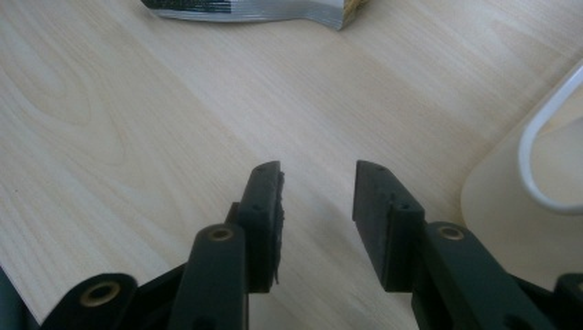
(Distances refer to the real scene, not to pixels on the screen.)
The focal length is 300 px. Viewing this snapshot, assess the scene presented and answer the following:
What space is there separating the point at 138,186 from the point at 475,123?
0.17 meters

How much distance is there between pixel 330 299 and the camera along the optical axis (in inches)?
4.81

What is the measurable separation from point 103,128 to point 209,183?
0.215 feet

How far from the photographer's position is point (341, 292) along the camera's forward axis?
0.12 metres

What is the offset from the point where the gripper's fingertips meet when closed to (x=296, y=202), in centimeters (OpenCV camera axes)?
(-0.6, 1.1, 2.4)

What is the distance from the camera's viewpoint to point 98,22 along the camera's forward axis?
0.18m

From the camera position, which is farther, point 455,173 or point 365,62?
point 365,62

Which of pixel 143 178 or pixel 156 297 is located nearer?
pixel 156 297

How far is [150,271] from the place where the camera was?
0.13 m

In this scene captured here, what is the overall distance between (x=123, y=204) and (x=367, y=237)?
4.44 inches

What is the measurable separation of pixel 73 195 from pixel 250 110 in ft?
0.31

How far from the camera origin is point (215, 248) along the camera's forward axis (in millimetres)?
64

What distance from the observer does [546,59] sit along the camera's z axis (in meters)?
0.16

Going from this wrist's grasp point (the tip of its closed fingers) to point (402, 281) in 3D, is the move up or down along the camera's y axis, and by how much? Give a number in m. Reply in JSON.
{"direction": "down", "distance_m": 0.023}

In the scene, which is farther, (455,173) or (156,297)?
(455,173)

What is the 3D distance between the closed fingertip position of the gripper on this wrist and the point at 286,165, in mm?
34

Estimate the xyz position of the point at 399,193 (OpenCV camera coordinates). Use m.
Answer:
(0.029, 0.008, 0.080)

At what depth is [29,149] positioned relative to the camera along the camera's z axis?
0.15m

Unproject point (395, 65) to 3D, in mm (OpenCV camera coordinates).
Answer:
(57, -54, 163)

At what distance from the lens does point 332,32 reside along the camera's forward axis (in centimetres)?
17.2

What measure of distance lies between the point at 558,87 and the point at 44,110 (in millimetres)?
261

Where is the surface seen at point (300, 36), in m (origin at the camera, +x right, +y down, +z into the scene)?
(0.005, -0.074, 0.171)

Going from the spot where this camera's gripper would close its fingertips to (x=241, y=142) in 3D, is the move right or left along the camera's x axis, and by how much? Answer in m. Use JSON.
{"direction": "left", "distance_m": 0.033}

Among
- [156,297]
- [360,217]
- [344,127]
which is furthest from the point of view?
[344,127]

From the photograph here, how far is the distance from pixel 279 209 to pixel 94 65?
5.88 inches

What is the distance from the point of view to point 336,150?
14.5 cm

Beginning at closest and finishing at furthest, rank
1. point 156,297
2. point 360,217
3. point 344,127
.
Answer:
point 156,297 < point 360,217 < point 344,127
